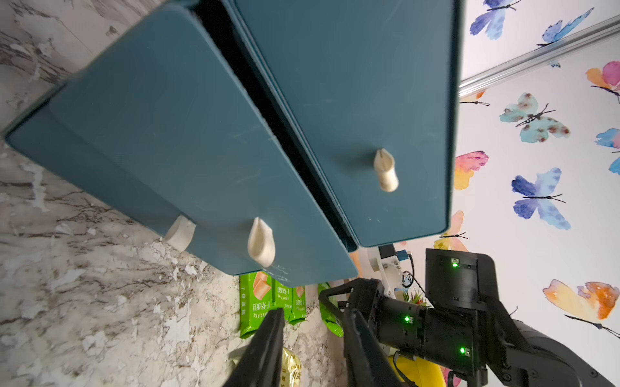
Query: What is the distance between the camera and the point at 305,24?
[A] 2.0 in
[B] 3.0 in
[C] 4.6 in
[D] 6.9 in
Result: B
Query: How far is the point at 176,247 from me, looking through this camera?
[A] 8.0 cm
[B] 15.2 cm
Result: B
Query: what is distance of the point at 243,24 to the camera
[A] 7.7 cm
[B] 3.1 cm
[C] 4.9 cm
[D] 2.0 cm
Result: A
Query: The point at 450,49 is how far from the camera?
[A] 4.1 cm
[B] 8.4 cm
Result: B
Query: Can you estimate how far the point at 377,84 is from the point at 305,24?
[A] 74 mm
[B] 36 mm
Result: B
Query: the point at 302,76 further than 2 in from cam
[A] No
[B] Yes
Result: B
